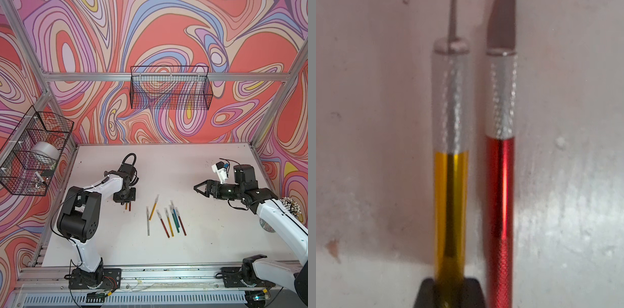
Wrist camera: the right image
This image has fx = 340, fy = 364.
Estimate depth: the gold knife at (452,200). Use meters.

0.095

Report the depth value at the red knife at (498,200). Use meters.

0.099

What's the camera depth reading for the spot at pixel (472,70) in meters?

0.084

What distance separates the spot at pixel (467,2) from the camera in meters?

0.078

